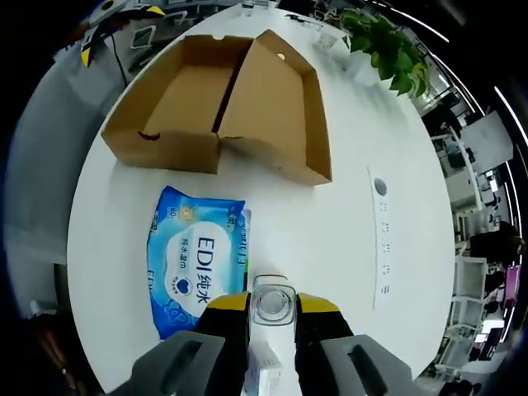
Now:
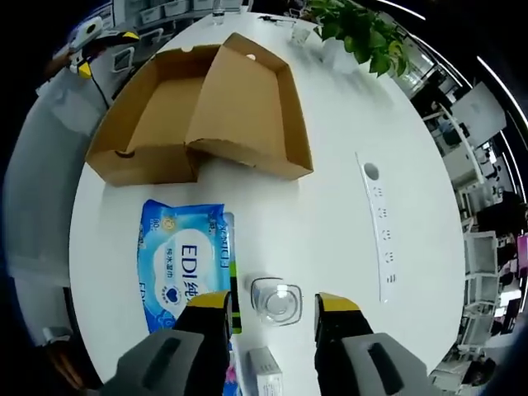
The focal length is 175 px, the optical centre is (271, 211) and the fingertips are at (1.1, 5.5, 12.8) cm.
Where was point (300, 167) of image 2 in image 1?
[320, 176]
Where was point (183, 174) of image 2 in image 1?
[205, 165]
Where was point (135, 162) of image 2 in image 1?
[157, 145]
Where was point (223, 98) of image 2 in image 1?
[255, 96]
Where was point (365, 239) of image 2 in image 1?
[367, 250]
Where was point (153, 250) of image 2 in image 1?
[166, 238]
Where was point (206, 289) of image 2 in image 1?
[220, 282]
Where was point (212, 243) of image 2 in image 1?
[230, 239]
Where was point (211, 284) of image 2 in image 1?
[226, 278]
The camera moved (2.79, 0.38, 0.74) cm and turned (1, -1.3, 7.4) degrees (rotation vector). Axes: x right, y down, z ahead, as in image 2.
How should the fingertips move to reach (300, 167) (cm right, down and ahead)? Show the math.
Match in image 1: (320, 176)
Lens distortion: too large to triangulate
Depth by eye ≈ 20.6 cm
Right of the camera ≈ 3.4 cm
Down from the camera ≈ -5.4 cm
From the fingertips = (right, down, depth) - fingertips = (3.4, -5.4, 20.6) - (1.1, 5.5, 12.8) = (2.3, -10.9, 7.8) cm
Would closing now pinch that exact spot? no
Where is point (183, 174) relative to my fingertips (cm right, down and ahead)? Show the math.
Match in image 1: (205, 165)
Lens distortion: too large to triangulate
Depth by eye ≈ 20.0 cm
Right of the camera ≈ -11.3 cm
Down from the camera ≈ -4.8 cm
From the fingertips = (right, down, depth) - fingertips = (-11.3, -4.8, 20.0) - (1.1, 5.5, 12.8) = (-12.4, -10.3, 7.2) cm
Would closing now pinch that exact spot? no
